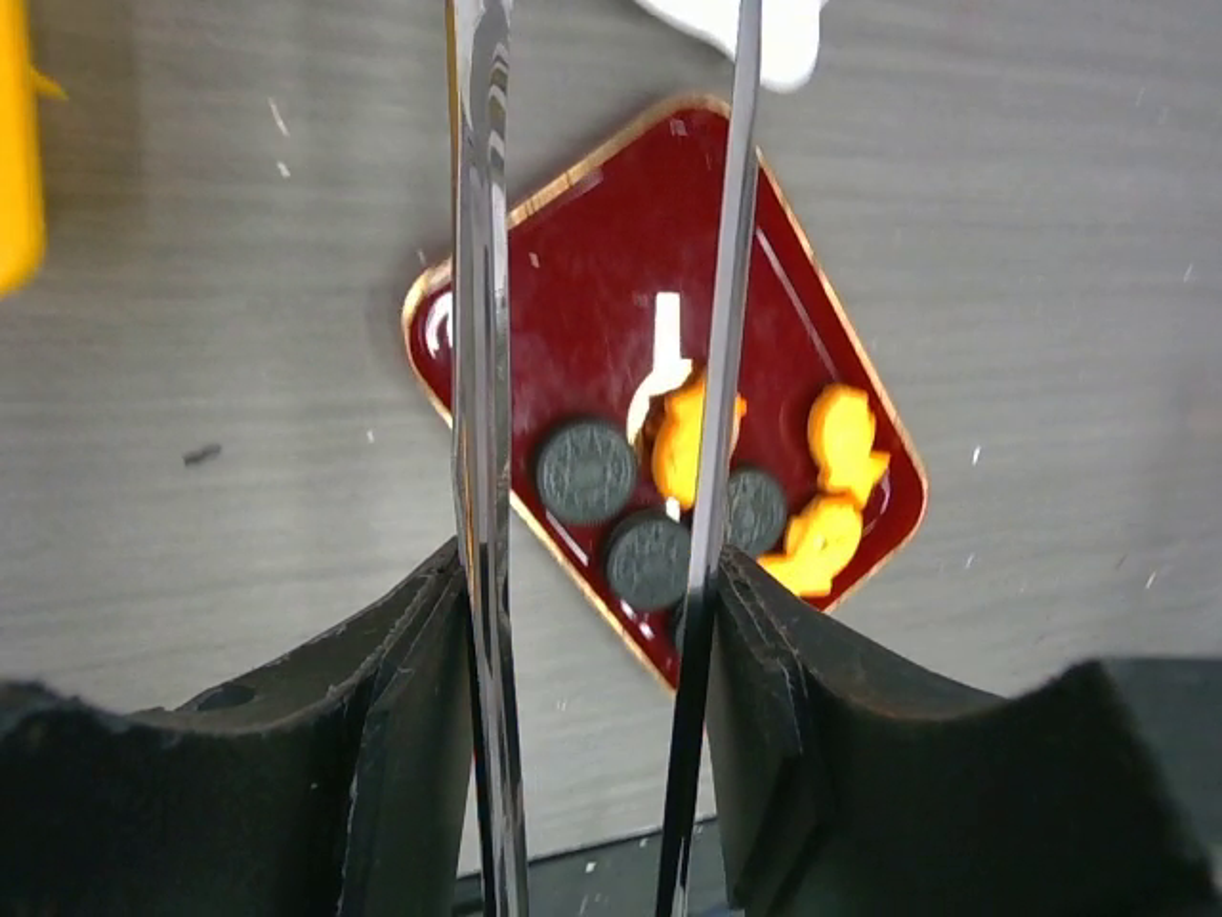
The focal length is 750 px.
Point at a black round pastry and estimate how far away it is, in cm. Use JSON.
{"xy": [587, 459], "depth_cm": 31.5}
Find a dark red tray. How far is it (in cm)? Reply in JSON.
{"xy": [621, 230], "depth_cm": 31.1}
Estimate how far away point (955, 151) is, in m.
0.361
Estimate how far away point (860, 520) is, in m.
0.366
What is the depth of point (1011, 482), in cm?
42.1
